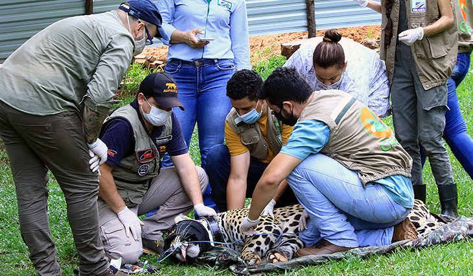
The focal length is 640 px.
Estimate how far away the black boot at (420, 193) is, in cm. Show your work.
Opposite edges: (424, 184), (424, 203)
Physical size ≈ 15.7 cm
Apparent size = 203 - 184 = 19 px
Depth = focal length · physical size / apparent size = 640 · 15.7 / 19 = 528.8 cm
